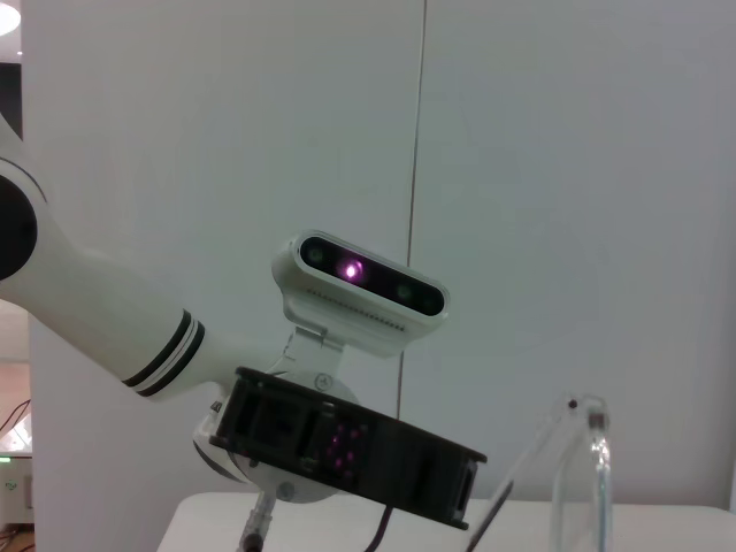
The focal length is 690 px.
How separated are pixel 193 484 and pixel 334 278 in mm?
521

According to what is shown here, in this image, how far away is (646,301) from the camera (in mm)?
739

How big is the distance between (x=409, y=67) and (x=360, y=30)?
59 millimetres

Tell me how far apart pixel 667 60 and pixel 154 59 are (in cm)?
49.9

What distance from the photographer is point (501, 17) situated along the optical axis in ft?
2.21

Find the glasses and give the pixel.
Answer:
[582, 468]

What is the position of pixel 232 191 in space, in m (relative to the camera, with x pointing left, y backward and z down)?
(0.145, -0.709, -0.088)

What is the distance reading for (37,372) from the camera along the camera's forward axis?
29.12 inches

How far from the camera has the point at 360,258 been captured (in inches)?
13.31

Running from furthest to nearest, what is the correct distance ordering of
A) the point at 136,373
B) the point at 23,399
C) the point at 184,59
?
the point at 23,399 → the point at 184,59 → the point at 136,373

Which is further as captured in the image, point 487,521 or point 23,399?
point 23,399

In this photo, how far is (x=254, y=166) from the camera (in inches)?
27.71

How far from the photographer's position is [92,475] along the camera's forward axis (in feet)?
2.50

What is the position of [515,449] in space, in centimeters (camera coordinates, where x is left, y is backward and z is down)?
(-15.5, -77.7, 19.1)

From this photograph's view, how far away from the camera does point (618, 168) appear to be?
708 millimetres

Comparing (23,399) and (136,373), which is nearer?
(136,373)

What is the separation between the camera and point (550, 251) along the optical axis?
72.6cm

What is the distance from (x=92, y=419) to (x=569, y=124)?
583 mm
